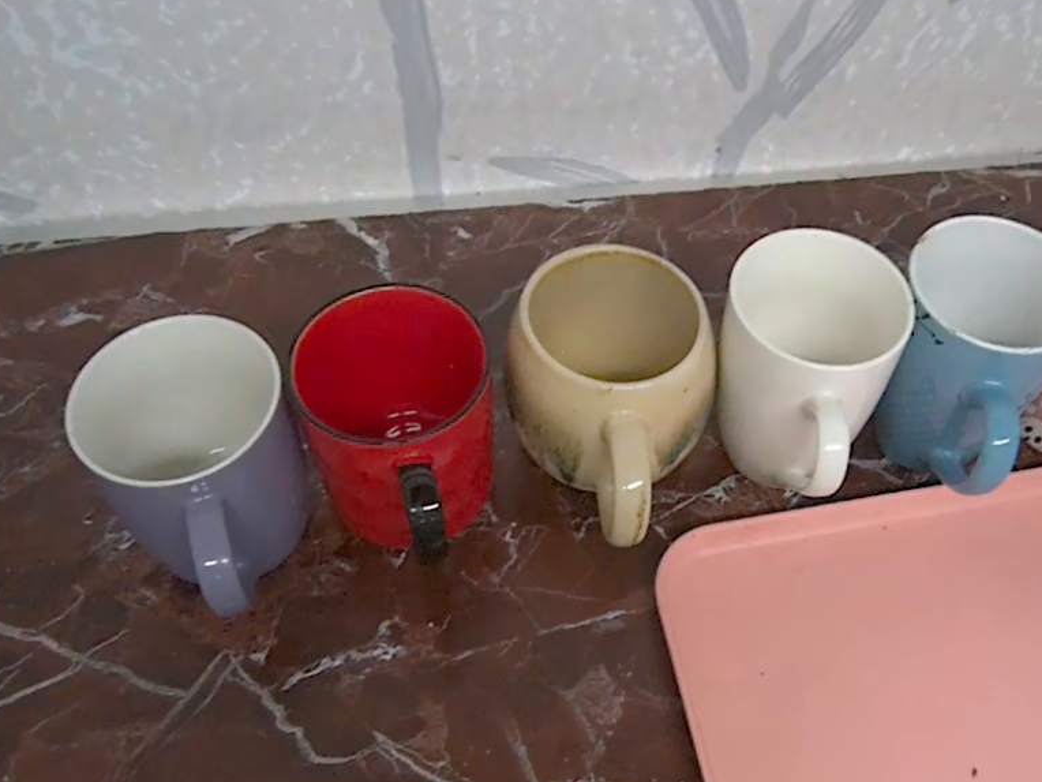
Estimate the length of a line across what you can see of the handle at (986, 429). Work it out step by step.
Real size ≈ 4.9 cm
Edges: (955, 490), (1007, 391)
Size in pixels = √((1007 − 955)² + (490 − 391)²) = 112 px
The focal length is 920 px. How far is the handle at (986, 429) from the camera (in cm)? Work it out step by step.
Depth = focal length × real size / size in pixels = 920 × 4.9 / 112 = 40.2 cm
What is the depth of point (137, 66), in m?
0.52
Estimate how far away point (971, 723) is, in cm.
41.1
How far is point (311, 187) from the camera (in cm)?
60.0
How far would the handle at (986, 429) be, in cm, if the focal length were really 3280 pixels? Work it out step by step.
Depth = focal length × real size / size in pixels = 3280 × 4.9 / 112 = 143.5 cm
